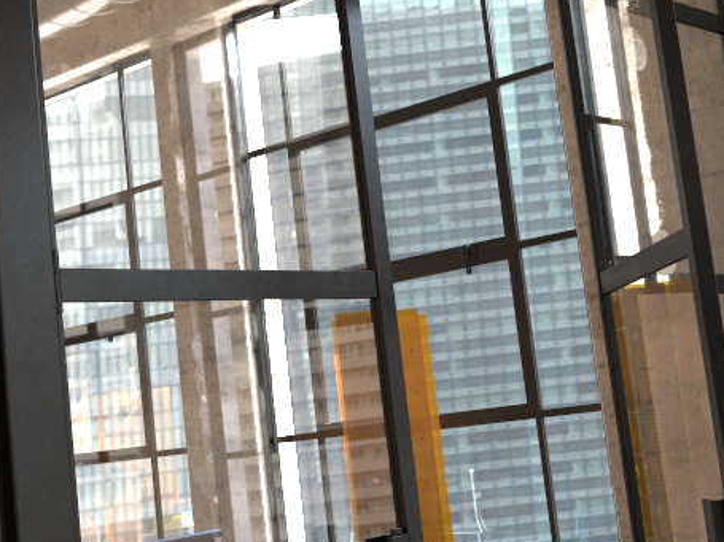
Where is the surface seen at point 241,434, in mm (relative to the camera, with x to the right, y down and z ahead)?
(-203, 276, 2400)

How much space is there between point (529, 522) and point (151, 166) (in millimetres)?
3203

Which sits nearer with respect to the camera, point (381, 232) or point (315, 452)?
point (315, 452)

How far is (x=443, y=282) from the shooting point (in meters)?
5.47

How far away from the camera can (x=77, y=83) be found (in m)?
2.26

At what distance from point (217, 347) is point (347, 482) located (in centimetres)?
38

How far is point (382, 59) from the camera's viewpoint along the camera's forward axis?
18.7 ft

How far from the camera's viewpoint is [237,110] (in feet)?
8.25

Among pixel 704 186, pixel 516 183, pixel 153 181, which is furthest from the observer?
pixel 516 183

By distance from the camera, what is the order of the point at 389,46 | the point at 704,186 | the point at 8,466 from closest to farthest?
the point at 8,466, the point at 704,186, the point at 389,46

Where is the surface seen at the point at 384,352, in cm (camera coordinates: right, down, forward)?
(4, 15, 269)

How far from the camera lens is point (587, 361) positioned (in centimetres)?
503

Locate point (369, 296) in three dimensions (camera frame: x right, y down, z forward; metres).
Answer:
(0.02, 0.05, 2.68)

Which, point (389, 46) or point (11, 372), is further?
point (389, 46)

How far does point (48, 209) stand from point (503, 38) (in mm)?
3397

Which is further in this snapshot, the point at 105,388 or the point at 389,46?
the point at 389,46

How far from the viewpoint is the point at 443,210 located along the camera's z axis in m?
5.47

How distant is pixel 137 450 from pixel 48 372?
222 mm

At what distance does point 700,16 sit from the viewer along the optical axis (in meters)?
3.91

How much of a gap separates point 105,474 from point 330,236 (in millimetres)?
682

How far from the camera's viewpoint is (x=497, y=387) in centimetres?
530

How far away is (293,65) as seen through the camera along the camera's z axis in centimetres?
264

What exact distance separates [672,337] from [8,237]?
1341 millimetres
